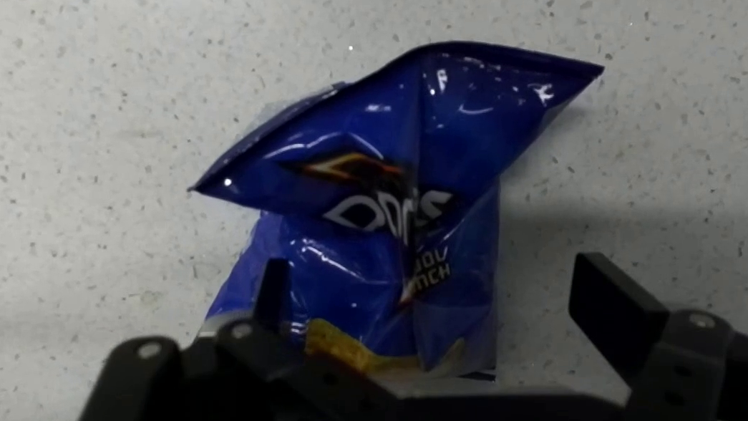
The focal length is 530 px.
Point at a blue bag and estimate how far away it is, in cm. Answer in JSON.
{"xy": [364, 251], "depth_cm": 16.6}
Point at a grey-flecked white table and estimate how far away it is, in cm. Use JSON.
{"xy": [49, 180], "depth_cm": 21.5}
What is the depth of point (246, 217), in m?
0.219
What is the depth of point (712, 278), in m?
0.231
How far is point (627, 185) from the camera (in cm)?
22.1
